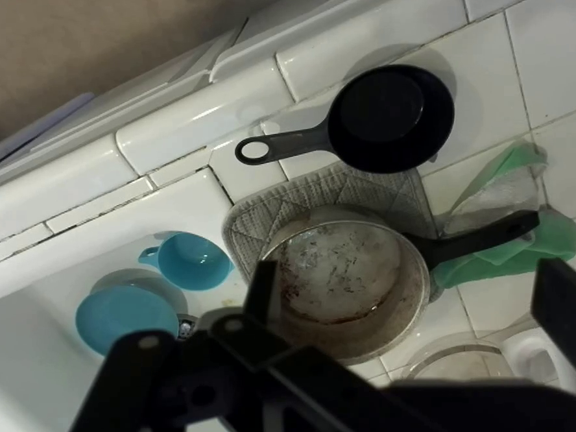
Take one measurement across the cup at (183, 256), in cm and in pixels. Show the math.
Real size ≈ 9.4 cm
Edge pixels: (162, 242), (220, 282)
Size in the image = √((220 − 162)² + (282 − 242)²) = 70 px
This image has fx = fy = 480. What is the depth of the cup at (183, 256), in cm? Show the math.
Distance = focal length × real size ÷ size in the image = 480 × 9.4 ÷ 70 = 64.5 cm
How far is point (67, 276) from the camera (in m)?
0.683
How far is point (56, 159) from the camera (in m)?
0.426
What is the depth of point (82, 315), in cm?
70.5
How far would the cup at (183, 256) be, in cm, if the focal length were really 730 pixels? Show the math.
Distance = focal length × real size ÷ size in the image = 730 × 9.4 ÷ 70 = 98.0 cm
